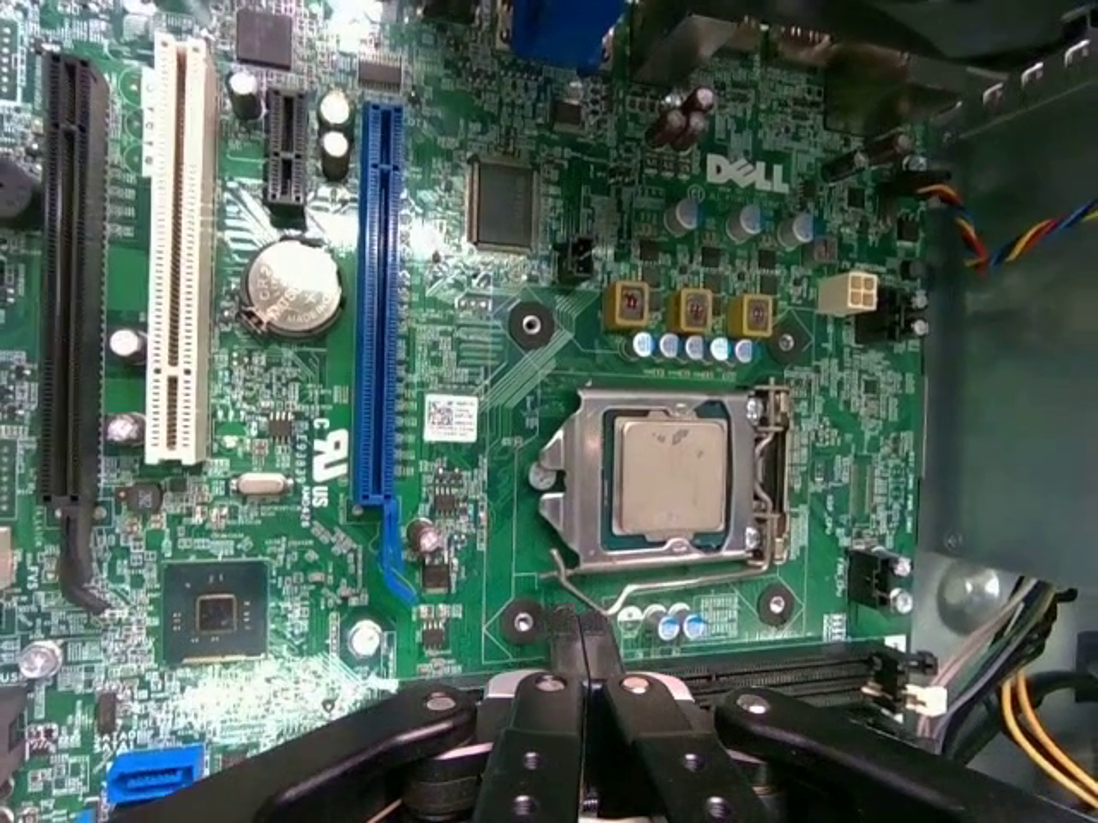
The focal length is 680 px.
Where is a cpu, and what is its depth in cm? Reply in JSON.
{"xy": [673, 475], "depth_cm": 17.8}
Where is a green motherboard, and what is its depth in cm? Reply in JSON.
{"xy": [464, 583], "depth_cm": 17.0}
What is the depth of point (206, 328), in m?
0.15
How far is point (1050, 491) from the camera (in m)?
0.18
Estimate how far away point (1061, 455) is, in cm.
17.7
